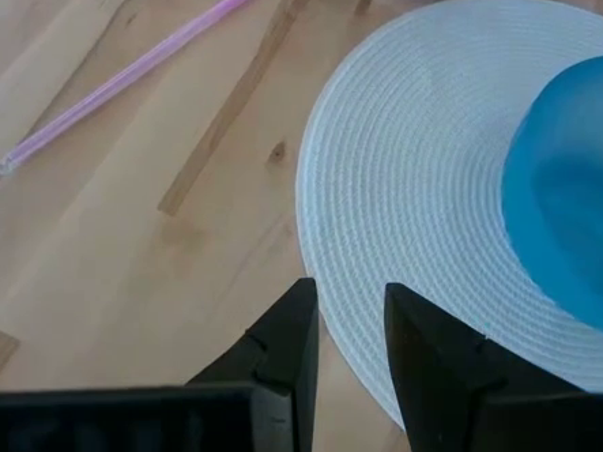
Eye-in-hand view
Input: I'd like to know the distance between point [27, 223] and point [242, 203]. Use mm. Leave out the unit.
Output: 122
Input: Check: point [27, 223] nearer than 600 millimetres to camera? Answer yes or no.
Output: Yes.
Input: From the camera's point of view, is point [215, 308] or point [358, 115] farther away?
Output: point [358, 115]
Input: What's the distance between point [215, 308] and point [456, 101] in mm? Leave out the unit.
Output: 217
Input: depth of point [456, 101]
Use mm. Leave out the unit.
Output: 309
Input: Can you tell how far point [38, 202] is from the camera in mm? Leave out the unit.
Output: 259
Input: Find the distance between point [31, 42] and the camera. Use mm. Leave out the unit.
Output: 294
